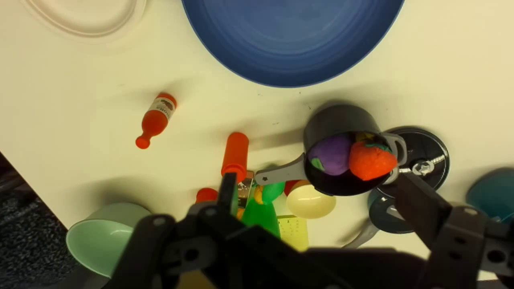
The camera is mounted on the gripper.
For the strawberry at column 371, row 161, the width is 0.05 m.
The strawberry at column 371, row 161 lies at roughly 0.36 m from the camera.
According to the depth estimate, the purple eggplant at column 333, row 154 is 0.39 m from the camera.
